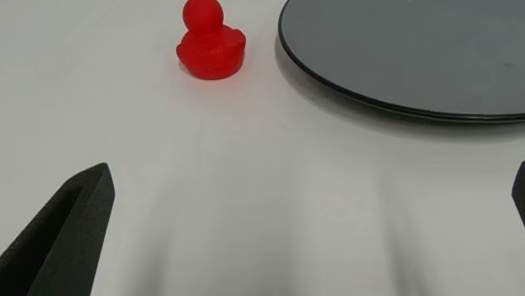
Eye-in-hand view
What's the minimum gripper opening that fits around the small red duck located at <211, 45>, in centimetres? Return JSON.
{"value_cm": 3.8}

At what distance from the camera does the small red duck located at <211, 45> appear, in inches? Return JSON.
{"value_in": 13.1}

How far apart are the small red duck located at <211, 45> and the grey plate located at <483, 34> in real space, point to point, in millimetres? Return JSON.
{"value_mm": 174}

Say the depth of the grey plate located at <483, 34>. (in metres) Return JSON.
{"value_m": 0.342}

